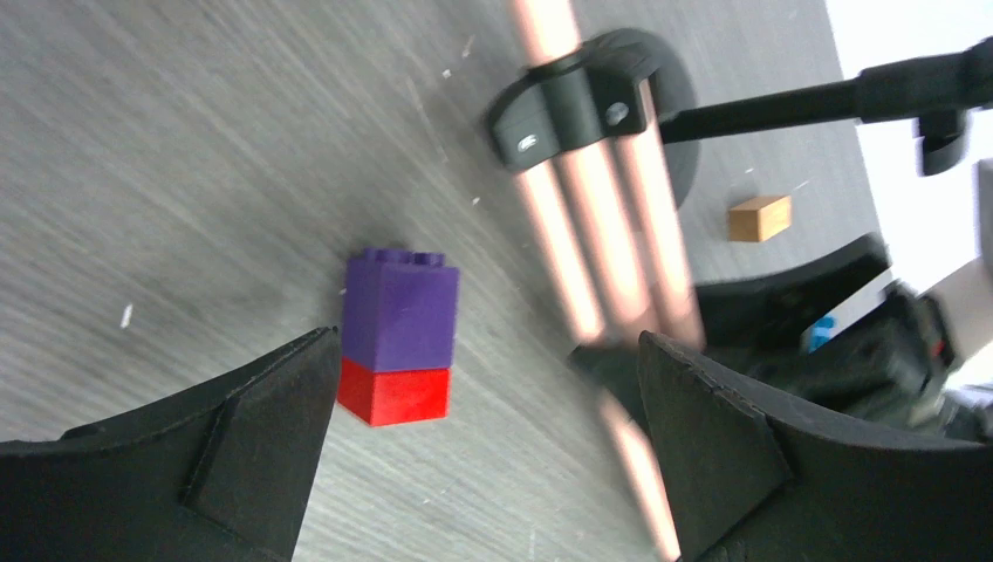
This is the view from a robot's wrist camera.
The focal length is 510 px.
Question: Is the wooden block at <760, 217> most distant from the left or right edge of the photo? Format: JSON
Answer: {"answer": "left"}

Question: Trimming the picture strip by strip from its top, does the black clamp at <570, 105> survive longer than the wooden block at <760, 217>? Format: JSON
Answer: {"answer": "no"}

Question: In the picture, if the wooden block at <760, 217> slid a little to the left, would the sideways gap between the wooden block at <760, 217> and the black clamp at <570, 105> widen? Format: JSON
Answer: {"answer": "no"}

